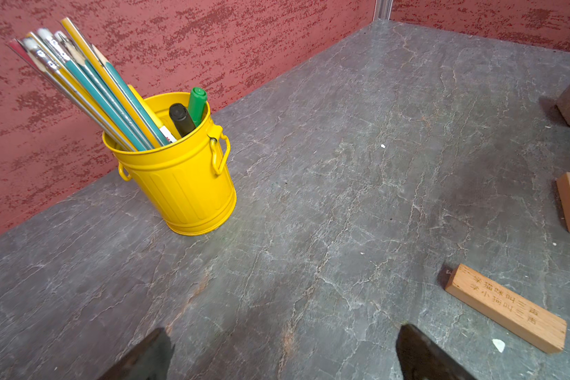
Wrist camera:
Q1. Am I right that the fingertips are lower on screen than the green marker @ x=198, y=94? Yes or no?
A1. Yes.

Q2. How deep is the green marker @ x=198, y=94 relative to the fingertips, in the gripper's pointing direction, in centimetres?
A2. 16.8 cm.

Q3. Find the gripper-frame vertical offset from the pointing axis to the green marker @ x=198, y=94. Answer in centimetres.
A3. 7.7 cm up.

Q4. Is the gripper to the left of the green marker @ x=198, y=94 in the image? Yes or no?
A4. No.

